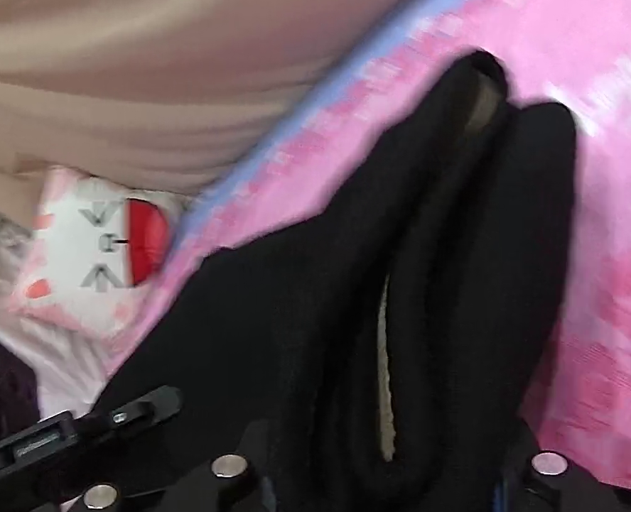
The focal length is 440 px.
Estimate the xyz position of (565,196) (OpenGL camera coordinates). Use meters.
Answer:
(0.079, 0.020, -0.123)

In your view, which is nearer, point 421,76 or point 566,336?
point 566,336

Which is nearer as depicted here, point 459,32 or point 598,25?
point 598,25

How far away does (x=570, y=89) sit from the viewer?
19.5cm

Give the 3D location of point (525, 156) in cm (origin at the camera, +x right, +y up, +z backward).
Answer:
(6.7, 3.3, -12.8)

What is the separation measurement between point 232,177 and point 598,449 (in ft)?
2.562

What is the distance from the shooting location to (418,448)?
8.9 cm

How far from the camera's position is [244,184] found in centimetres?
69.4

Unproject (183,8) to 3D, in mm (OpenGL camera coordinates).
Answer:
(-178, 311, -475)

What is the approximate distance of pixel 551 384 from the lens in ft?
0.416

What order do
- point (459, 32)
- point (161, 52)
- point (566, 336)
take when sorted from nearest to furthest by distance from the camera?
point (566, 336) → point (459, 32) → point (161, 52)

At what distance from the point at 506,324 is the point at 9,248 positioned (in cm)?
115.0

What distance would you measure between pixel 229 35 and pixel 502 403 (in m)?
0.559

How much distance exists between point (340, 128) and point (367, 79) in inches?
3.18

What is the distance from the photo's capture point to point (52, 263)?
843 millimetres

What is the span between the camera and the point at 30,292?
0.844 metres

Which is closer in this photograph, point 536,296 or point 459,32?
point 536,296

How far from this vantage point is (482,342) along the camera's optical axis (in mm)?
102

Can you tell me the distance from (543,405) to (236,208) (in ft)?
1.875

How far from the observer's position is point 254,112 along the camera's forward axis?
27.03 inches

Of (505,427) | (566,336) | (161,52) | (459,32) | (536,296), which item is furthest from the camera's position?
(161,52)

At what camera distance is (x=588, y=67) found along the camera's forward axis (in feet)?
0.624

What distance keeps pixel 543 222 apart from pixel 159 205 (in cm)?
90.5
